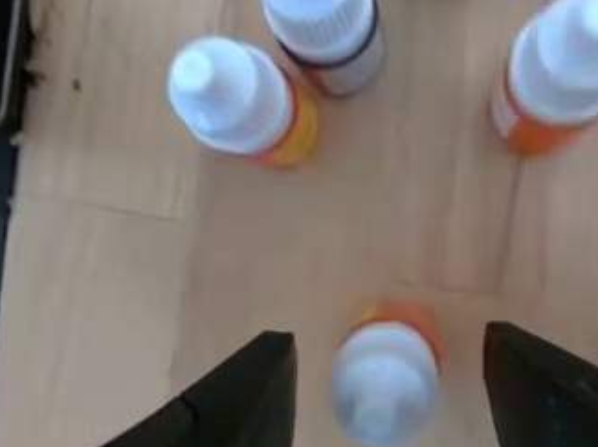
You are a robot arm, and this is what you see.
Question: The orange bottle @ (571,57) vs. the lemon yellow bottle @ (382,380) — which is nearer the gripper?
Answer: lemon yellow bottle

